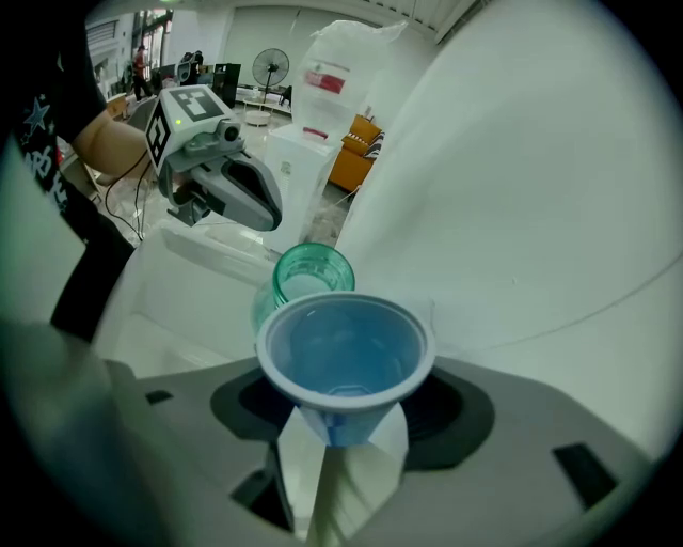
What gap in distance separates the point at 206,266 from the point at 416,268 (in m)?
0.408

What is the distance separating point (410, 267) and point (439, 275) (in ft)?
0.194

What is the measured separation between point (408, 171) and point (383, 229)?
0.186 meters

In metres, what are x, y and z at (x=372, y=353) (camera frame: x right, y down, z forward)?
(0.017, 0.052, 0.097)

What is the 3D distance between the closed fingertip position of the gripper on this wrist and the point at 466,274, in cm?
12.5

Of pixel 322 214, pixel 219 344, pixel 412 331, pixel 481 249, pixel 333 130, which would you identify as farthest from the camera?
pixel 322 214

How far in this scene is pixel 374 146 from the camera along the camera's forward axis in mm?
1527

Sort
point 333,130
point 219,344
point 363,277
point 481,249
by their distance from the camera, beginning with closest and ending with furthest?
point 481,249 → point 219,344 → point 363,277 → point 333,130

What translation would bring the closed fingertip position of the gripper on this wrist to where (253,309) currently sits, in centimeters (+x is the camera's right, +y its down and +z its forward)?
(-18.3, 2.4, 19.3)

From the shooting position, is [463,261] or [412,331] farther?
[463,261]

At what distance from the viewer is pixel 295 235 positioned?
1.013 meters

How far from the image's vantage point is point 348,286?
0.134m

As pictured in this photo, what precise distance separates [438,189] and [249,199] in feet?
0.842

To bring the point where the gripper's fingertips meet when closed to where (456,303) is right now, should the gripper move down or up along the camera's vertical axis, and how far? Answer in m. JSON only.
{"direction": "up", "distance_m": 0.026}

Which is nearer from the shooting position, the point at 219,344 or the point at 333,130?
the point at 219,344

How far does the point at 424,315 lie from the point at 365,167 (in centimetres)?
175.5

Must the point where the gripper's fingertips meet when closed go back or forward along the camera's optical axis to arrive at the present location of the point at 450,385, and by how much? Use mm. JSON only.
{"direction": "back", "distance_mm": 58}

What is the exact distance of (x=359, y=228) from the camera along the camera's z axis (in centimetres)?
70.4

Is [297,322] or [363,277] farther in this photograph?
[363,277]

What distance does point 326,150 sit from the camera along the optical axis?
584 mm

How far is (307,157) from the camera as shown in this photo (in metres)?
0.590

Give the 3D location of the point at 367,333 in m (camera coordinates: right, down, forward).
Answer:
(0.013, 0.039, 0.097)

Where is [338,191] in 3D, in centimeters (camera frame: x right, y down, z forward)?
(-8.9, -96.2, 181.6)

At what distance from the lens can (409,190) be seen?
0.327 m

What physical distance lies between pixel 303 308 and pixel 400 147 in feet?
2.700

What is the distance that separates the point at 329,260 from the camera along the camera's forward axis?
13.8 centimetres

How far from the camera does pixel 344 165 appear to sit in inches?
60.72
